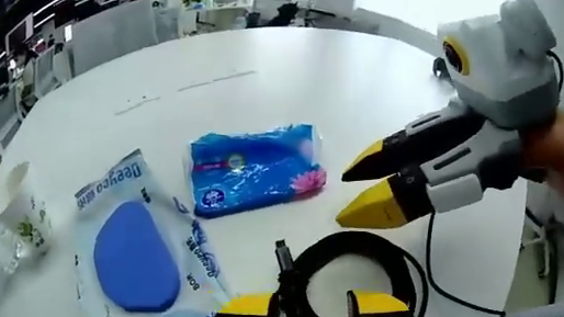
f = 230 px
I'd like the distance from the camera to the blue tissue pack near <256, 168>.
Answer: about 22.7 cm
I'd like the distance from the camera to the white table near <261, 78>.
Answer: about 41.1 cm
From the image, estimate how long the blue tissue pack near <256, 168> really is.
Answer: about 13.3 cm
